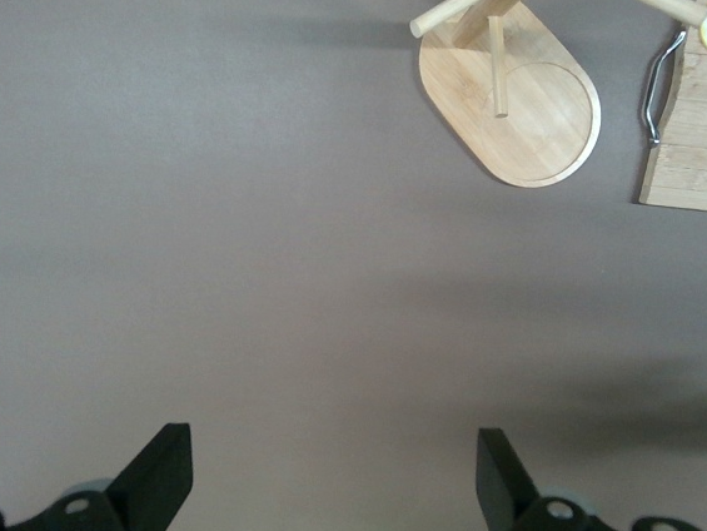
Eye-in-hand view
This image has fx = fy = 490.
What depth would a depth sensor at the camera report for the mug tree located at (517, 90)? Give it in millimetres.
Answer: 501
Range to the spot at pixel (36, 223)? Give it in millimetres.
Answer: 553
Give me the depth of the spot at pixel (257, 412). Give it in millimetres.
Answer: 607
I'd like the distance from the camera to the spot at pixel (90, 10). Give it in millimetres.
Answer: 498
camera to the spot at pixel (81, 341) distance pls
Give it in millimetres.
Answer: 587
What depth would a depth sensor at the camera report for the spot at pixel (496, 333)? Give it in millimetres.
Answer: 576
